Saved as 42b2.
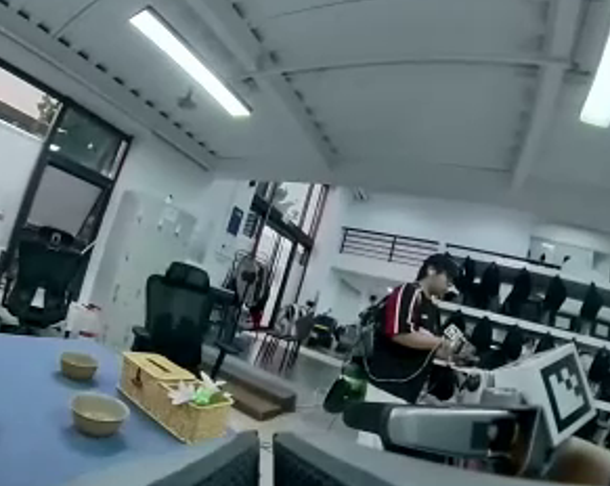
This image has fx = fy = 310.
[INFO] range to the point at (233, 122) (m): 3.35
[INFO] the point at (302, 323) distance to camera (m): 3.61
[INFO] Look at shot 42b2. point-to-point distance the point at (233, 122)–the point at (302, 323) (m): 2.42
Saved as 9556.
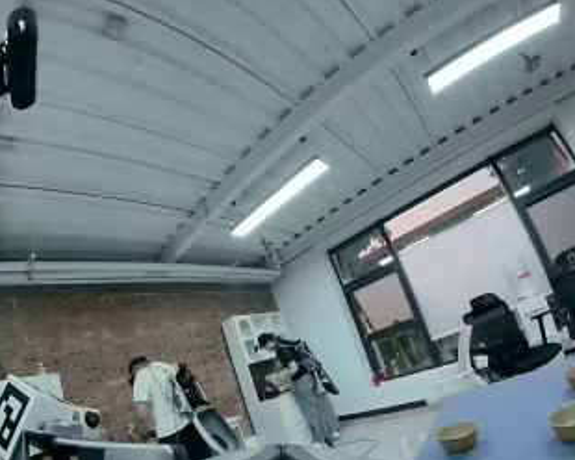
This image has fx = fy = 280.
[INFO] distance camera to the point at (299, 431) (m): 2.65
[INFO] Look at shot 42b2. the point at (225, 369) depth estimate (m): 2.91
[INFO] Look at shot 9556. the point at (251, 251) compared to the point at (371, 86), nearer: point at (371, 86)
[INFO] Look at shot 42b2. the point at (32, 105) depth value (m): 2.43
